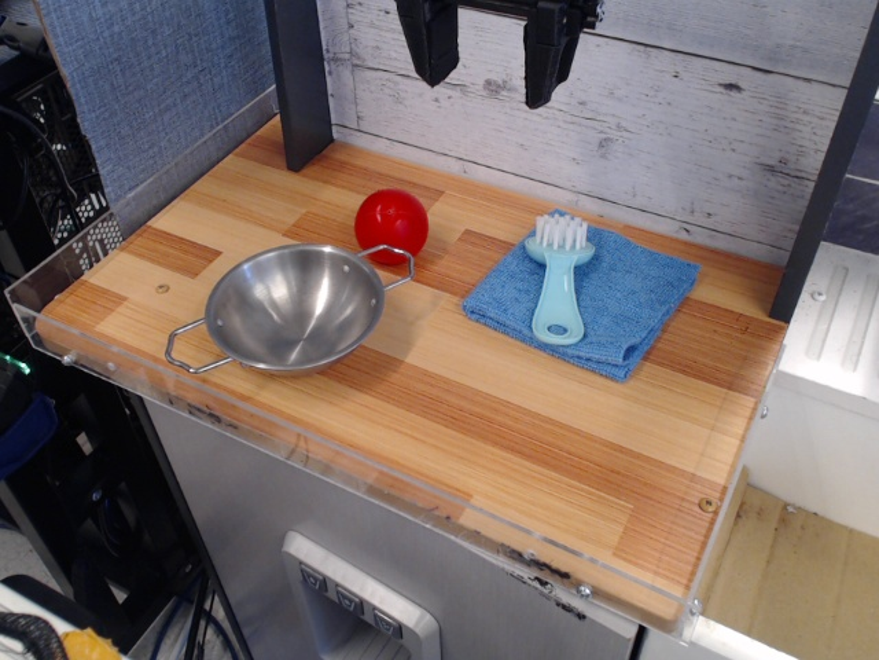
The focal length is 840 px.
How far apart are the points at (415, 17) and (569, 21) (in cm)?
7.1
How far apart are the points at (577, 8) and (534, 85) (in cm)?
3.8
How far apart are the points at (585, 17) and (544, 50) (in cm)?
2.1
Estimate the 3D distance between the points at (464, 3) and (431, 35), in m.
0.024
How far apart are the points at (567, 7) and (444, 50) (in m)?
0.075
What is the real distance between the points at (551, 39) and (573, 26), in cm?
1.1
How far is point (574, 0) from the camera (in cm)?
34.5
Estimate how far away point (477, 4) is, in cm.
36.5
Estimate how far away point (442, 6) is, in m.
0.385
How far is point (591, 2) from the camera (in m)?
0.343
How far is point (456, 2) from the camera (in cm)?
36.9
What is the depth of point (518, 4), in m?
0.355
